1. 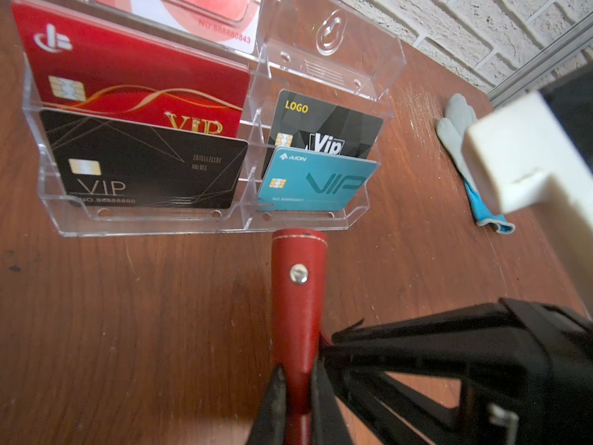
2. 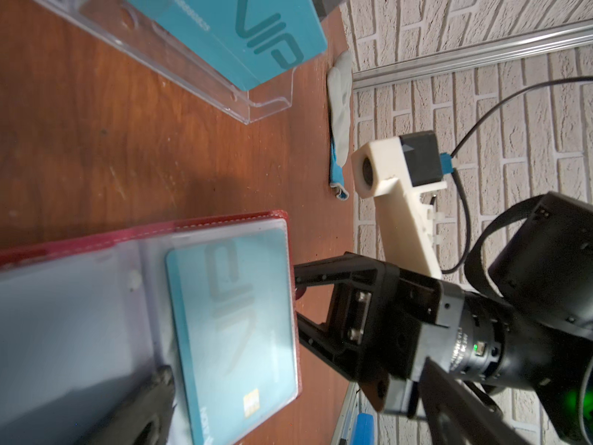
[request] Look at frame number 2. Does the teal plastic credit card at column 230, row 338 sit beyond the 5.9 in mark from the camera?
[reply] No.
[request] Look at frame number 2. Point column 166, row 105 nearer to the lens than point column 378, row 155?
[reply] Yes.
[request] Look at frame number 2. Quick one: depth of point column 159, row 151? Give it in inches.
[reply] 4.0
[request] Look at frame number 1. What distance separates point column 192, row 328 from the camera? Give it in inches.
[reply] 5.5
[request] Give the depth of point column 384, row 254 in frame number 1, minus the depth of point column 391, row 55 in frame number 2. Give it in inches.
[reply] -15.5
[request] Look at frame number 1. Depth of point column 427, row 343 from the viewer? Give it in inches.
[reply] 3.6
